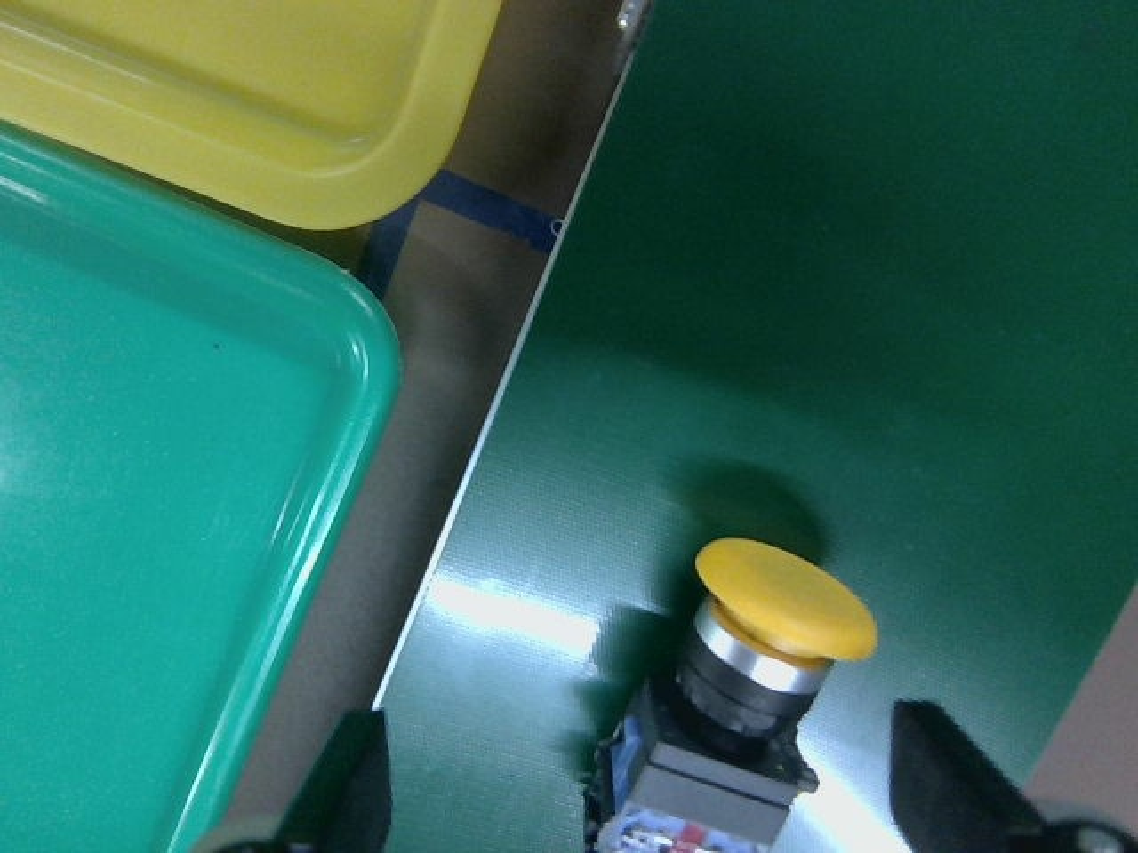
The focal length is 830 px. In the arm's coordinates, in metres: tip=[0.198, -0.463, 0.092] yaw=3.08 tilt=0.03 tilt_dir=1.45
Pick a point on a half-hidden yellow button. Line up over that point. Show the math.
Half-hidden yellow button: at (769, 667)
Spot straight below the gripper: (627, 681)
Error right in the image ≈ 0.026 m
Error up in the image ≈ 0.010 m
Image right, in the arm's axes = (cos(yaw), sin(yaw)) = (cos(3.08), sin(3.08)) = (-0.998, 0.062)
Image up, in the arm's axes = (-sin(yaw), cos(yaw)) = (-0.062, -0.998)
Move = error right * image right + error up * image up = 0.026 * (-0.998, 0.062) + 0.010 * (-0.062, -0.998) = (-0.027, -0.008) m
Target = tip + move = (0.198, -0.463) + (-0.027, -0.008) = (0.171, -0.471) m
Length of the move = sqrt((-0.027)^2 + (-0.008)^2) = 0.028 m
Lined up before moving (within 0.02 m)? 0.028 >= 0.02, so no
